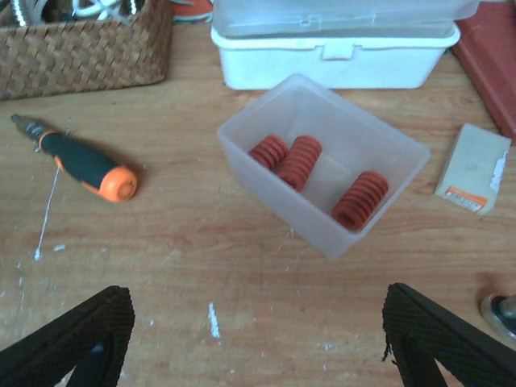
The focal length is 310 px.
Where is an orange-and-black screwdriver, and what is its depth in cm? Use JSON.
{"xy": [87, 162], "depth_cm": 29.1}
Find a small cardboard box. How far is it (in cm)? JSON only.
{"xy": [473, 168], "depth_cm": 30.8}
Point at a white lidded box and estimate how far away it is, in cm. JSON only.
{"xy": [334, 40], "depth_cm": 32.4}
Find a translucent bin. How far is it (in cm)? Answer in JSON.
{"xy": [379, 149], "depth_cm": 27.9}
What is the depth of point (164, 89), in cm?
39.2
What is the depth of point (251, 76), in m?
0.368
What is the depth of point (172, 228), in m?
0.295
